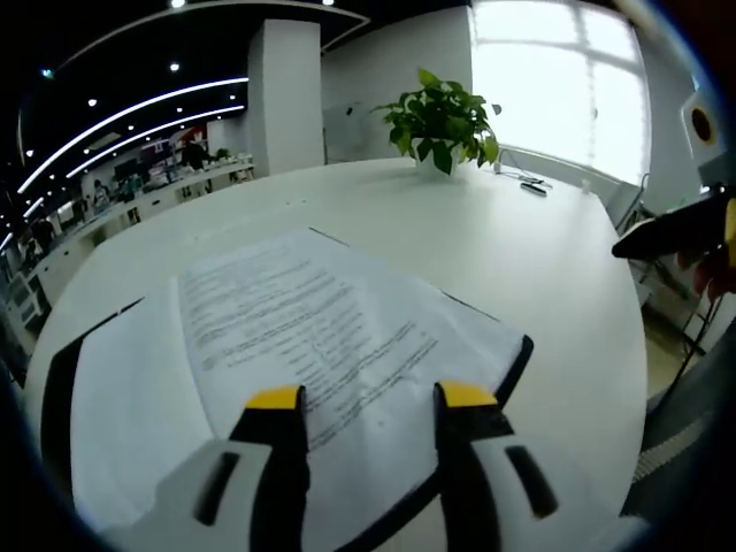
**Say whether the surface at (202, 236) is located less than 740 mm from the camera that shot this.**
Yes.

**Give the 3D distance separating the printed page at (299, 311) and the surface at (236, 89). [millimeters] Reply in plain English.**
Best guess: 7112 mm.

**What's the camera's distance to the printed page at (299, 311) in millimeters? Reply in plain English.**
About 178 mm from the camera.

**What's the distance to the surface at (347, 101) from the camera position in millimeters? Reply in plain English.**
Roughly 2741 mm.

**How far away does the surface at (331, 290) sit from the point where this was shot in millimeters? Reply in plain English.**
Depth: 200 mm.

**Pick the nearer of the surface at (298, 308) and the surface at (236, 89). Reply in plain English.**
I'd say the surface at (298, 308).

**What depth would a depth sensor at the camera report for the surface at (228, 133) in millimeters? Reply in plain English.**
Approximately 4816 mm.

